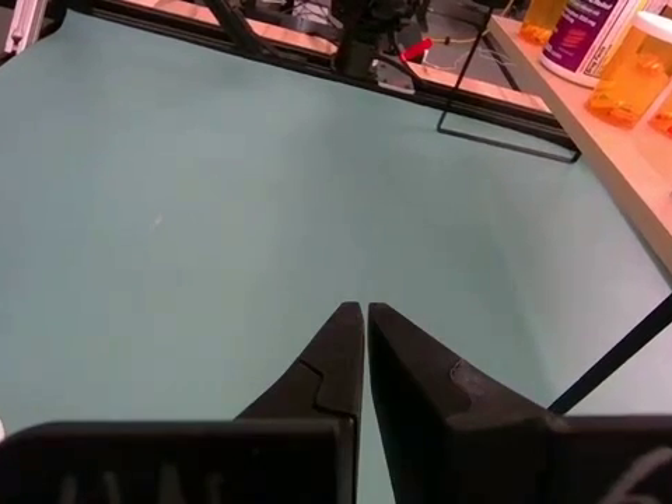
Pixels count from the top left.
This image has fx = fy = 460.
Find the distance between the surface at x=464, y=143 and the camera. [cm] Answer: 59.0 centimeters
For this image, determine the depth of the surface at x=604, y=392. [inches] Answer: 13.3 inches
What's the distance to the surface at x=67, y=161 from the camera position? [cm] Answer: 38.3 centimeters
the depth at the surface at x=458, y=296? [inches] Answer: 14.8 inches
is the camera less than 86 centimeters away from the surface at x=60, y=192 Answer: Yes
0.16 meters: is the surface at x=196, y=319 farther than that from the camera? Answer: Yes
